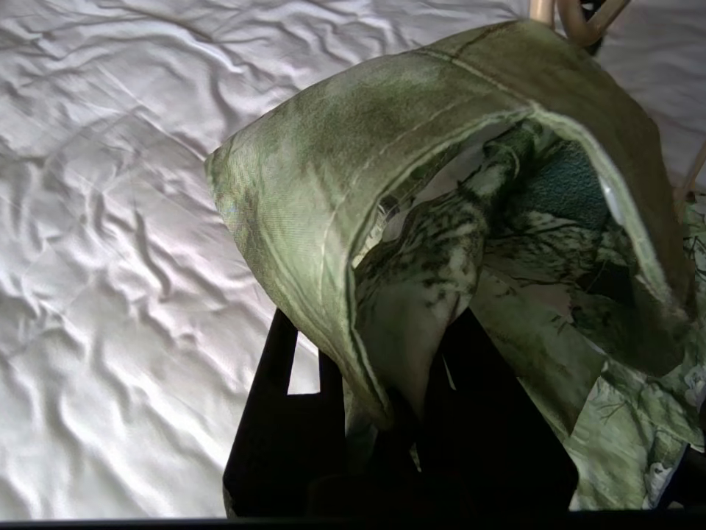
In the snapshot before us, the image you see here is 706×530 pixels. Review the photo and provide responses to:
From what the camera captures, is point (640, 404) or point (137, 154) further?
point (137, 154)

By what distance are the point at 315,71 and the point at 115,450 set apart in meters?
0.462

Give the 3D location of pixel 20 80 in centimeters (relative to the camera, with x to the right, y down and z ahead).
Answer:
(-42.6, -23.6, 57.4)

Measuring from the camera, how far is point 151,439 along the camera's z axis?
0.415 m

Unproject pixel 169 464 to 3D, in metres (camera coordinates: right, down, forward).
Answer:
(-0.164, 0.178, 0.407)

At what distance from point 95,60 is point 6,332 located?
35.6 cm

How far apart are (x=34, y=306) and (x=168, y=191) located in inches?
7.20

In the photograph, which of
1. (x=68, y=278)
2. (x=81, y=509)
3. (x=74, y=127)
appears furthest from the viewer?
(x=74, y=127)

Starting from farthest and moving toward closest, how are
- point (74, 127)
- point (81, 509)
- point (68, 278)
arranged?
point (74, 127)
point (68, 278)
point (81, 509)

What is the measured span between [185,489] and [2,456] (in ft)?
0.577

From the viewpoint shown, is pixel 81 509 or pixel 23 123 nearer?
pixel 81 509

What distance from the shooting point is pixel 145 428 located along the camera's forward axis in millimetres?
418

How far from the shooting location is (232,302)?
1.535ft

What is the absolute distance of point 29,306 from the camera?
0.462 meters

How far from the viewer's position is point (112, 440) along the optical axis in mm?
414

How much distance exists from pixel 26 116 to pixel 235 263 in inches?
13.48

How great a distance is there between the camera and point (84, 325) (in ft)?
1.496

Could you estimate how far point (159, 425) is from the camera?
420mm

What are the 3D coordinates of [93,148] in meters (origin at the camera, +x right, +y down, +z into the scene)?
(-0.306, -0.138, 0.536)

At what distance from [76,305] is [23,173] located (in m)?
0.189

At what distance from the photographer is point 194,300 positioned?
1.534 ft

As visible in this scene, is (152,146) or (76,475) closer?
(76,475)

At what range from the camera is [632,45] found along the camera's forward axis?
0.579 meters
